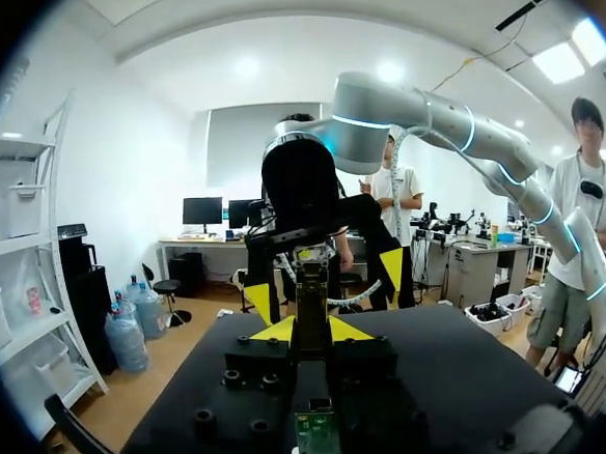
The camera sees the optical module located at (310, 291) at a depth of 0.092 m.
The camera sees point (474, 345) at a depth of 0.311 m.
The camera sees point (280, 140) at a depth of 0.186 m.
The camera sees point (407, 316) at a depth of 0.511 m.
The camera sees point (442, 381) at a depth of 0.245 m.
